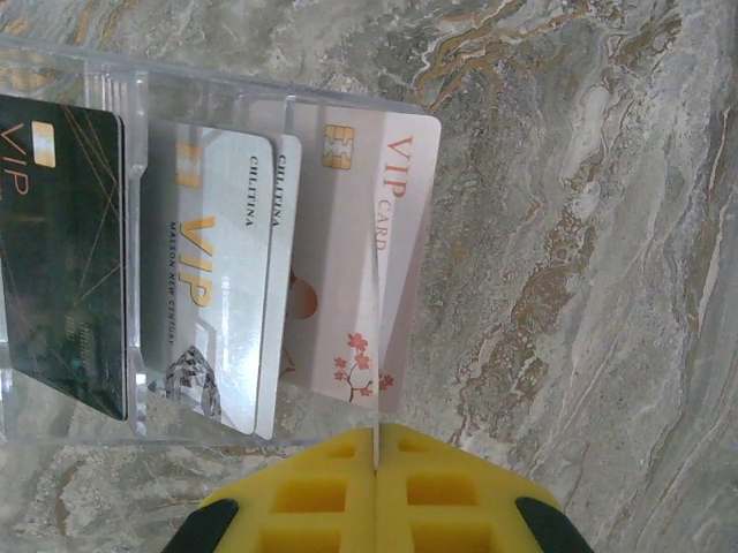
Along the viewing direction, how far away is the dark card at (62,254)?
About 11.2 centimetres

Measure how far the silver card at (219,289) and the dark card at (62,254) are from each other.
About 4.1 centimetres

How far is the spot at (112,426) away from the spot at (264,196)?
About 14.2 centimetres

